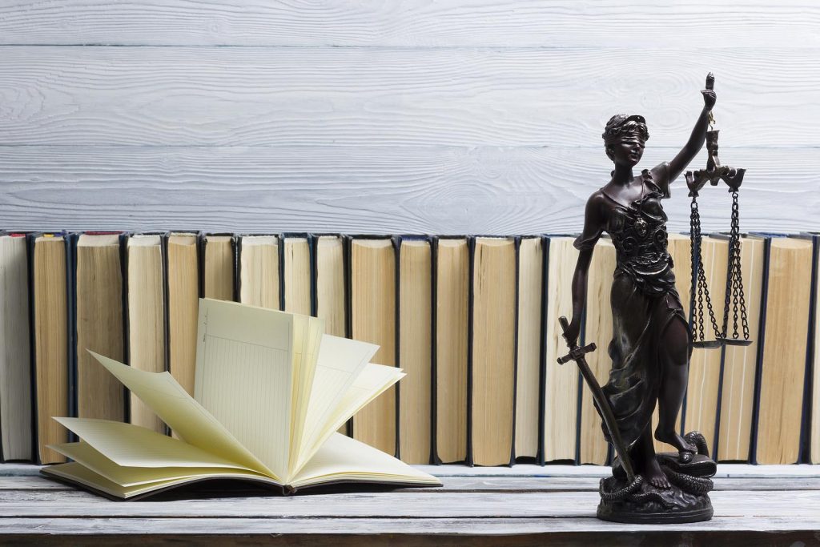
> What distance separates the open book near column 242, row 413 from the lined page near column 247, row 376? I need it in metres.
0.030 m.
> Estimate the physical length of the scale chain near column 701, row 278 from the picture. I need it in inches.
4.4 in.
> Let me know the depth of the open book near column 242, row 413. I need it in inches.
42.5 in.
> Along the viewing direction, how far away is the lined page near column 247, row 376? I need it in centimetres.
108.3 cm.
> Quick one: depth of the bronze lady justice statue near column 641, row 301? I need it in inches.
39.0 in.
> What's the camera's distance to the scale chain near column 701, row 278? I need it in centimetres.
102.6 cm.
